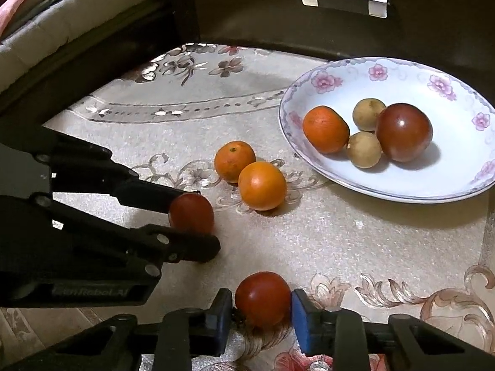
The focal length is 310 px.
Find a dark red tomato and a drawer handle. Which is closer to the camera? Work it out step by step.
Dark red tomato: at (263, 295), depth ≈ 13.4 cm
Drawer handle: at (373, 4), depth ≈ 22.4 cm
Comparison: 13.4 < 22.4
Closer: dark red tomato
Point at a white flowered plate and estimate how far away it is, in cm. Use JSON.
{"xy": [467, 155], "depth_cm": 20.3}
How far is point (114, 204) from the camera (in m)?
0.235
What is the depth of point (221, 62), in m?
0.348
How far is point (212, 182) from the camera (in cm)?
23.6
